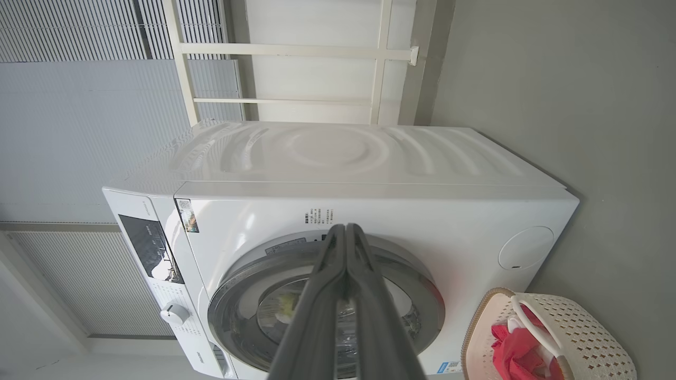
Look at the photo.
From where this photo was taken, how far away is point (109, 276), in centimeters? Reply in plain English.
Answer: Point (109, 276) sits 145.0 centimeters from the camera.
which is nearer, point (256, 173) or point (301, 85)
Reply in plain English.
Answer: Of point (256, 173) and point (301, 85), the lower depth value goes to point (256, 173).
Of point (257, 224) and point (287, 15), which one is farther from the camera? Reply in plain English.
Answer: Seen from the camera, of point (287, 15) and point (257, 224) the further one is point (287, 15).
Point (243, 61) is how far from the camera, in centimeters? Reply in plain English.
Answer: Measured from the camera, point (243, 61) is 100.4 centimeters away.
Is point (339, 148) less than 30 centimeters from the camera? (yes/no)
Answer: no
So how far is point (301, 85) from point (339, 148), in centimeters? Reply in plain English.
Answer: Measured point to point, point (301, 85) and point (339, 148) are 64.4 centimeters apart.
